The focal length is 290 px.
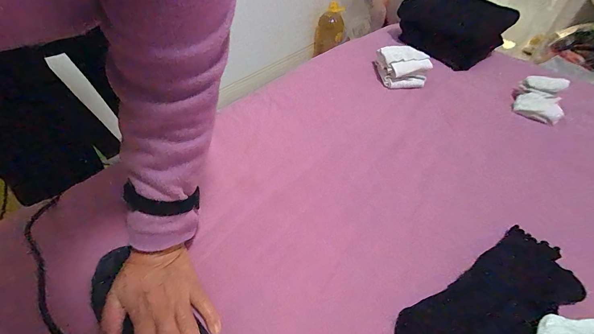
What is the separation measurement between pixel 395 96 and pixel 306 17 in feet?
4.38

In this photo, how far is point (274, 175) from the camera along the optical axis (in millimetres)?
470

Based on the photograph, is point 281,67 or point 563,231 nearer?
point 563,231

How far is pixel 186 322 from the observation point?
326mm

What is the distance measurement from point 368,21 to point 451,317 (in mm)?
1963

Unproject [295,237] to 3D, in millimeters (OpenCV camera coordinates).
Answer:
(-2, 95, 397)

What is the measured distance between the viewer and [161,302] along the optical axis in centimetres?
33.2

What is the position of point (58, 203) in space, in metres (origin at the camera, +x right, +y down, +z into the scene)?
(-0.312, 0.047, 0.382)

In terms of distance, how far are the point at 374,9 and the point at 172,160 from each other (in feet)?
6.66

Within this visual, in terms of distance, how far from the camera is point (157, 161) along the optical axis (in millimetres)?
288

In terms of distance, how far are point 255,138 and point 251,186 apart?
0.12 meters

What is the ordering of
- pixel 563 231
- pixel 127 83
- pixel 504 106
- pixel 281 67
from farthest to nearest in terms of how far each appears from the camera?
pixel 281 67 → pixel 504 106 → pixel 563 231 → pixel 127 83

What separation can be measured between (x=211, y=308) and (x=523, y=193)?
714mm

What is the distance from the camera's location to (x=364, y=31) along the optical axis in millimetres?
1901

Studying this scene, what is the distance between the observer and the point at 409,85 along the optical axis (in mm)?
703

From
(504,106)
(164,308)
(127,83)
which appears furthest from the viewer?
(504,106)

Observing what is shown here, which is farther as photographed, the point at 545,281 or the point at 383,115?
the point at 383,115

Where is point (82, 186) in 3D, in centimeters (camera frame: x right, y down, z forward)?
(-29.5, 2.7, 40.1)

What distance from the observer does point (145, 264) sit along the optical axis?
0.35 meters

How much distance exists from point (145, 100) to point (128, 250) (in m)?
0.22

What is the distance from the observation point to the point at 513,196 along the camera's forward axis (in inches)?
26.80

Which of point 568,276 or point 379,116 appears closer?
point 568,276

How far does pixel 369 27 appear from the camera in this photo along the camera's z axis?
1.91m
